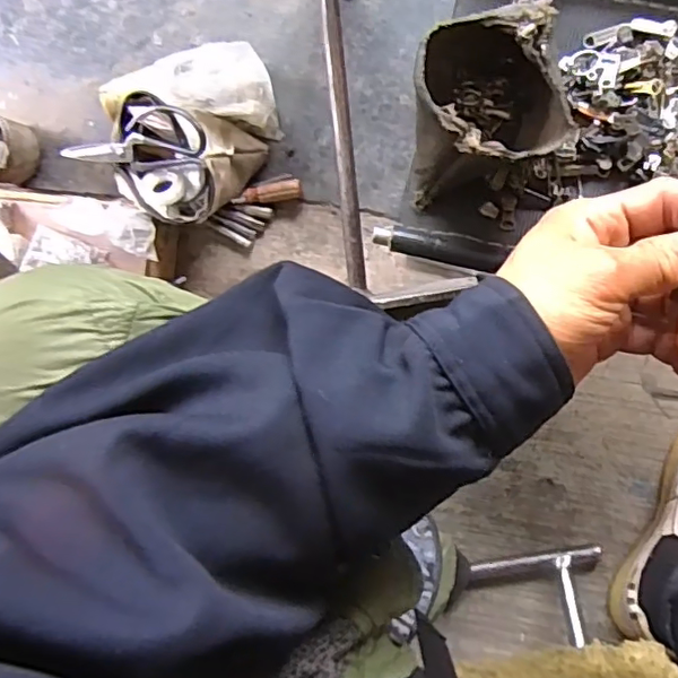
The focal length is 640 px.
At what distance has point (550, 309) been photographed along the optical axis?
24.7 cm

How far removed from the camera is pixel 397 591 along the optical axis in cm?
34.5

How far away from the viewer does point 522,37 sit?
1.230 feet

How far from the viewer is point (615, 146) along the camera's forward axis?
436mm

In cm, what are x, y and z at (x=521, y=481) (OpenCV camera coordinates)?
(19.3, 14.7, 65.7)

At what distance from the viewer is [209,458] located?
244 millimetres

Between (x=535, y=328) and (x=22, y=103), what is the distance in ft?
2.409

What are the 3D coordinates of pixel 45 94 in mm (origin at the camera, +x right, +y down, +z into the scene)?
(-333, -285, 758)

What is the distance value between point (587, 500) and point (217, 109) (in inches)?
21.87

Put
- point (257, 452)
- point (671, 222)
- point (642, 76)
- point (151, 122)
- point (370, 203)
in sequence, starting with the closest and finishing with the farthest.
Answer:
point (257, 452)
point (671, 222)
point (642, 76)
point (151, 122)
point (370, 203)

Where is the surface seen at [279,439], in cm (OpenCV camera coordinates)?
(-2.0, 3.6, 24.4)

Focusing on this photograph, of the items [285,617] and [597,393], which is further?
[597,393]

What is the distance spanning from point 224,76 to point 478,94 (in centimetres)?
32.4

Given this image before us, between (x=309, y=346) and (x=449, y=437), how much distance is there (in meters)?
0.066

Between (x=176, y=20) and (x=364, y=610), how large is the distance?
0.656m

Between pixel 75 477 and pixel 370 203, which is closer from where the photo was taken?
pixel 75 477

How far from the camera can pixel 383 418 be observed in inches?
9.59

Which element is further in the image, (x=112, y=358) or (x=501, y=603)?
(x=501, y=603)

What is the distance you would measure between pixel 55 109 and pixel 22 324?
22.06 inches

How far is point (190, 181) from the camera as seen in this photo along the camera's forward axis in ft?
2.133

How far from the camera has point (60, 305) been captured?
30.6 cm

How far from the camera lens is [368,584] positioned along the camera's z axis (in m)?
0.342

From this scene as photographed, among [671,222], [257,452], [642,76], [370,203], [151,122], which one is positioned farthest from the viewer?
[370,203]
